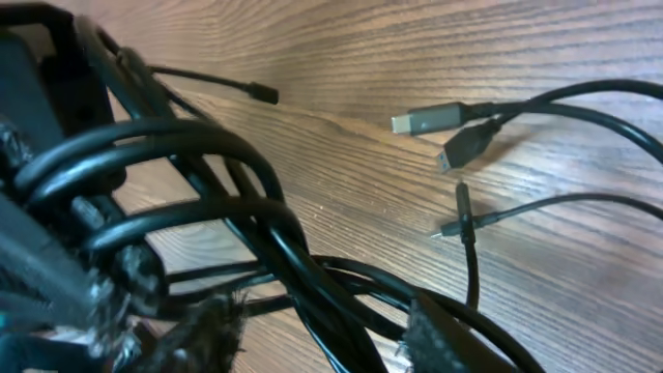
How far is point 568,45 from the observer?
19.7cm

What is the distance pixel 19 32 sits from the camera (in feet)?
0.34

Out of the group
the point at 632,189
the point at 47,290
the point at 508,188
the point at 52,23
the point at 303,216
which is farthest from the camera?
the point at 303,216

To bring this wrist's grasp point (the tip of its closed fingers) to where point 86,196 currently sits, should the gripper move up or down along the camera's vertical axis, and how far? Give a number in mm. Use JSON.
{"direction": "up", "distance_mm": 32}

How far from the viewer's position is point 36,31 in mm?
110

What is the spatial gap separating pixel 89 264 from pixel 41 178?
21mm

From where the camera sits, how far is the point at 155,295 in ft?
0.24

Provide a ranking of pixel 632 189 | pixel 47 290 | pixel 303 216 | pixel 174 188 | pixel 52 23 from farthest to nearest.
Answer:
1. pixel 174 188
2. pixel 303 216
3. pixel 632 189
4. pixel 52 23
5. pixel 47 290

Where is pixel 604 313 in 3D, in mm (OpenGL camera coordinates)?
(154, -72, -185)

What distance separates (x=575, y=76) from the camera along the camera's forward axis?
0.20 meters

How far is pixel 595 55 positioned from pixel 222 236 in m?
0.38

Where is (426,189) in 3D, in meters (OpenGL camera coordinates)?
(0.072, -0.003, -0.249)

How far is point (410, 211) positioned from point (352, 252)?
0.06m

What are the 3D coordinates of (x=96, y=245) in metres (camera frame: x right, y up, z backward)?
(-0.045, -0.012, -0.065)

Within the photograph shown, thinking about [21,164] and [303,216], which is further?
[303,216]

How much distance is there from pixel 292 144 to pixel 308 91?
0.174 ft

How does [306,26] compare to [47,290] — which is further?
[306,26]

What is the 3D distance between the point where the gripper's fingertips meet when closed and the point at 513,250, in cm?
16.7

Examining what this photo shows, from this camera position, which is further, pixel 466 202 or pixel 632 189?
pixel 466 202

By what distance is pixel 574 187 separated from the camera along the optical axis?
19.4cm

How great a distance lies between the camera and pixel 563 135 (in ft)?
0.65

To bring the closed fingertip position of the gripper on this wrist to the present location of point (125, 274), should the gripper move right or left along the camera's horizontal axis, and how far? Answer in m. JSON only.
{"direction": "left", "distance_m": 0.041}

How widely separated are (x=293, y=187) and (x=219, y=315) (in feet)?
0.84

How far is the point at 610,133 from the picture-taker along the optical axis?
185 mm

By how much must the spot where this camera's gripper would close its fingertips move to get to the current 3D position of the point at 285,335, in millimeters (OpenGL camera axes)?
(-43, -116, -240)

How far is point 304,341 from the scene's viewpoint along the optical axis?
1.046ft

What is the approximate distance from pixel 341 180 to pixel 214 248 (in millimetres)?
204
